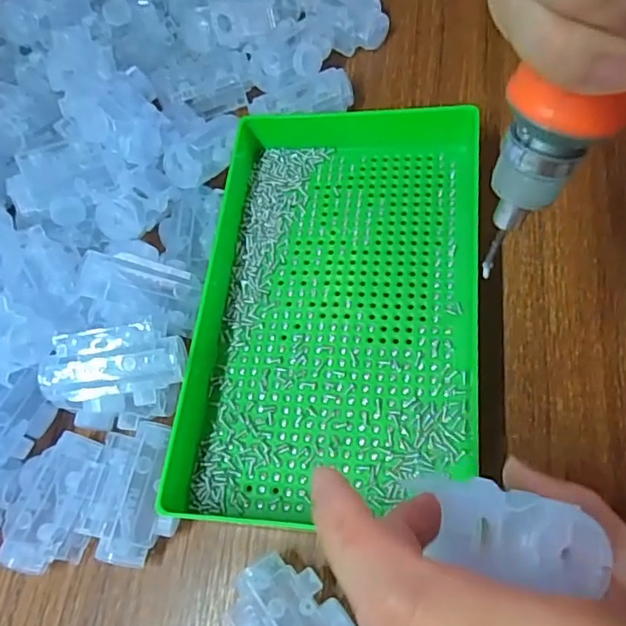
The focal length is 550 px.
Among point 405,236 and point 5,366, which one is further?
point 405,236

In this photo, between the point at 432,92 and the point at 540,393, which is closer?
the point at 540,393

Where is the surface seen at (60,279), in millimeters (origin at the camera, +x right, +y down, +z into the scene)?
(-134, -17, 299)

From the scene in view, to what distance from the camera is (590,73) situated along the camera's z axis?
13.1cm

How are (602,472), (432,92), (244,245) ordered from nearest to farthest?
(602,472), (244,245), (432,92)

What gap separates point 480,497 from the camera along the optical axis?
15.2cm

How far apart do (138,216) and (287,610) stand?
22.2cm

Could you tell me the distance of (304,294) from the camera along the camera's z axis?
0.319 meters

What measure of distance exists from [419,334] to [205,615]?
0.584 feet

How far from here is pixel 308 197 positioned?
0.348m

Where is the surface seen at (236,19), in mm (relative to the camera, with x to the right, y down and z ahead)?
(-52, -202, 390)

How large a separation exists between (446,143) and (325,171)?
76 millimetres

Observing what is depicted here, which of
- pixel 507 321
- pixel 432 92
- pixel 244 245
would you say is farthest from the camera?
pixel 432 92

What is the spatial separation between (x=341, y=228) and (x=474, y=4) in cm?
22.2

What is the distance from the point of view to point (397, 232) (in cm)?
32.6

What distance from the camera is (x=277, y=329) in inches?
12.33

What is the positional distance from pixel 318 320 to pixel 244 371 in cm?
5.0

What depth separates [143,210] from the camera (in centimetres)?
32.2

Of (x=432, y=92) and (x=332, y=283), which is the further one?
(x=432, y=92)

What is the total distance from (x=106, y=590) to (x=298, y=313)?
17.5 centimetres

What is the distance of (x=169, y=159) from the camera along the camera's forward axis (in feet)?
1.110

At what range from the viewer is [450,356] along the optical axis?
0.286m

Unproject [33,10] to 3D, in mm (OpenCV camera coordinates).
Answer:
(-194, -210, 399)
